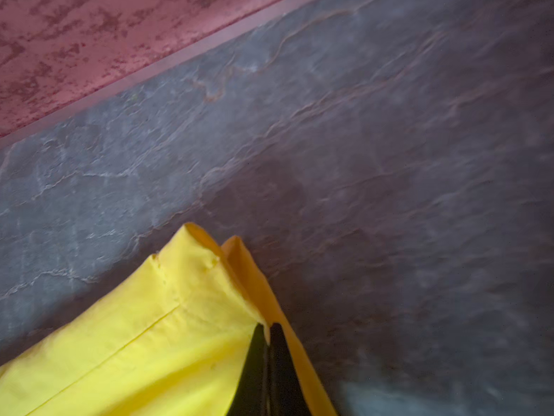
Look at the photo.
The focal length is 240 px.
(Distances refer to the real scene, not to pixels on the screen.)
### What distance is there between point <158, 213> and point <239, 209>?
5.8 cm

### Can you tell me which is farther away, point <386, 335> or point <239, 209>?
point <239, 209>

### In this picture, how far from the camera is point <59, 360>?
14.0 cm

